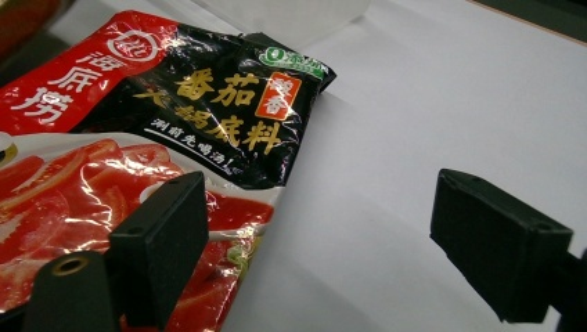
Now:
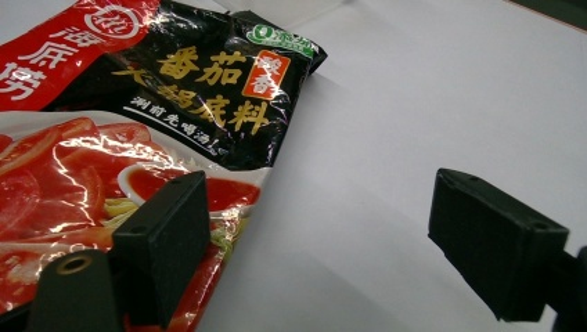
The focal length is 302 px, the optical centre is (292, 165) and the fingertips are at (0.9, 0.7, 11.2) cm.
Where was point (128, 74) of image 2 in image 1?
[147, 96]
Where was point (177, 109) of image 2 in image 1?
[194, 130]
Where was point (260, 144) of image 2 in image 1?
[273, 163]
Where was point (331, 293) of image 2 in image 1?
[342, 310]
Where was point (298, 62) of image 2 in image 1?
[309, 83]
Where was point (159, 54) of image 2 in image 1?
[177, 76]
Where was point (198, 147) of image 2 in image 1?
[214, 166]
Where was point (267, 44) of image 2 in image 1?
[279, 66]
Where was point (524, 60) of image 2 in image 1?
[526, 73]
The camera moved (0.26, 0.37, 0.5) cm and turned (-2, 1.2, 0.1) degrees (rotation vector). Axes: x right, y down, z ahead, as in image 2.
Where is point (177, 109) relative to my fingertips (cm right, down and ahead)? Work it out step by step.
In image 1: (194, 130)
Lens distortion: small
Without the rotation = (194, 130) rotated by (2, -1.2, -0.1) degrees = (186, 119)
Disparity in y = 119 - 109 = 10 px
Pixels from centre = 119 - 165 = -46 px
Depth = (focal length * move down - pixels from centre * move ahead) / disparity = (302 * 0.37 - (-46) * 0.5) / 10 = (111.74 - (-23)) / 10 = 134.74 / 10 = 13.5 cm
Right of the camera = (x - centre x) * depth / focal length = (177 - 292) * 13.5 / 302 = -5.1 cm
Down from the camera = (y - centre y) * depth / focal length = (109 - 165) * 13.5 / 302 = -2.5 cm
From the fingertips = (right, down, depth) - fingertips = (-5.1, -2.5, 13.5) - (0.9, 0.7, 11.2) = (-6.0, -3.2, 2.3) cm
Between the fingers? no
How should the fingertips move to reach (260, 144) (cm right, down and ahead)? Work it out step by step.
In image 1: (273, 163)
Lens distortion: small
Without the rotation = (273, 163) rotated by (2, -1.2, -0.1) degrees = (267, 152)
Disparity in y = 152 - 144 = 8 px, too small to triangulate
Depth ≈ 13.5 cm
Right of the camera = (x - centre x) * depth / focal length = (260 - 292) * 13.5 / 302 = -1.4 cm
Down from the camera = (y - centre y) * depth / focal length = (144 - 165) * 13.5 / 302 = -0.9 cm
From the fingertips = (right, down, depth) - fingertips = (-1.4, -0.9, 13.5) - (0.9, 0.7, 11.2) = (-2.3, -1.6, 2.3) cm
Between the fingers? no
